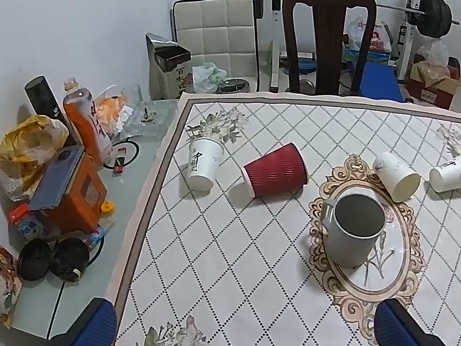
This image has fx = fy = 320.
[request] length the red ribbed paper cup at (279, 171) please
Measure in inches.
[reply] It comes to about 4.3 inches.
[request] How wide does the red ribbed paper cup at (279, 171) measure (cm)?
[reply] 7.4 centimetres wide.
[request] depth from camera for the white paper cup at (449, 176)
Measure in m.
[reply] The depth is 0.545 metres.
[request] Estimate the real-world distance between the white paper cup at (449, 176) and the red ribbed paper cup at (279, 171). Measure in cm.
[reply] Roughly 36.1 centimetres.
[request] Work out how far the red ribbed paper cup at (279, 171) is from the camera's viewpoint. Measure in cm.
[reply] Somewhere near 55.7 centimetres.
